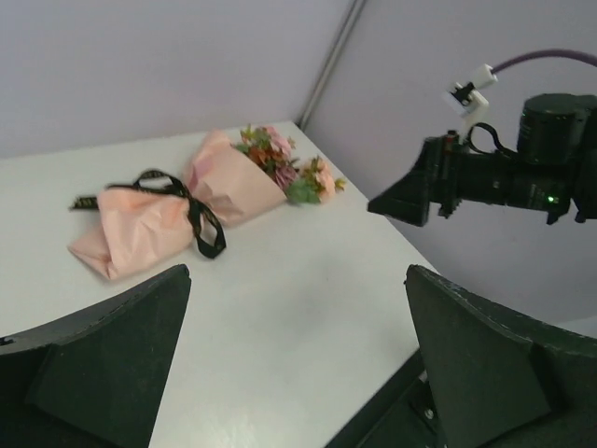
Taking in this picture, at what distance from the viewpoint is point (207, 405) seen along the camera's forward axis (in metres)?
0.51

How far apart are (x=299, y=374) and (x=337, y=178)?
52.6 centimetres

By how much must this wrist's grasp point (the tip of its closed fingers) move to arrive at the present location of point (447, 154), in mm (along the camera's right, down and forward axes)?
(160, -99, 246)

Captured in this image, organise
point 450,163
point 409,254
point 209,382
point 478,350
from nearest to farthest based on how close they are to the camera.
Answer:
point 478,350 < point 450,163 < point 209,382 < point 409,254

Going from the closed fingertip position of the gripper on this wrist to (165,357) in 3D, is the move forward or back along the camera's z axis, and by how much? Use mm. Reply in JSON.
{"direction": "back", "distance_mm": 27}

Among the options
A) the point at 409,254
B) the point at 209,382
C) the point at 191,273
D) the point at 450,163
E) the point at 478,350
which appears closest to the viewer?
the point at 478,350

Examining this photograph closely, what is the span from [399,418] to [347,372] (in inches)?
4.43

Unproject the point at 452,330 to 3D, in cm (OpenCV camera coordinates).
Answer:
(4.3, 2.9, 10.4)

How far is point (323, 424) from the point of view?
55.5 cm

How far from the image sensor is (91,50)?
604 millimetres

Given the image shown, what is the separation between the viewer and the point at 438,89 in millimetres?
850

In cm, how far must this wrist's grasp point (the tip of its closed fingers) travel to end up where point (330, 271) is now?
62.4

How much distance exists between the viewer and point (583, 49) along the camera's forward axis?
65.5cm

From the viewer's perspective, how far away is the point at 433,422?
62.5 centimetres

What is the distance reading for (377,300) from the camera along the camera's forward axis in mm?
767

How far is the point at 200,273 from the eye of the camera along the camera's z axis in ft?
2.09

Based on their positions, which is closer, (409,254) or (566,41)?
(566,41)

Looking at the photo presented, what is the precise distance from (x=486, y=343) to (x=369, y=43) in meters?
1.00

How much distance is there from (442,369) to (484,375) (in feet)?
0.09

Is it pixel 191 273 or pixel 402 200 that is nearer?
pixel 402 200

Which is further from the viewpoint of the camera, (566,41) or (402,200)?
(566,41)

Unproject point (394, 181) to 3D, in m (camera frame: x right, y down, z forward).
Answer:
(0.255, -0.132, 1.000)

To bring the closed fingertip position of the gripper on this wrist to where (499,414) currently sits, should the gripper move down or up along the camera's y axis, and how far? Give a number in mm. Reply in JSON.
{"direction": "down", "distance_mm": 23}

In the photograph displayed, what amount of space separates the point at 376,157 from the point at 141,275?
0.69 m

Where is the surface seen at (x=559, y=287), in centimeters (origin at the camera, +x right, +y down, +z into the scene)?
(55.9, 12.3, 78.3)

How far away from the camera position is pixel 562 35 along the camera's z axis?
67.1 cm

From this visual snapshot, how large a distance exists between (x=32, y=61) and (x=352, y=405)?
741mm
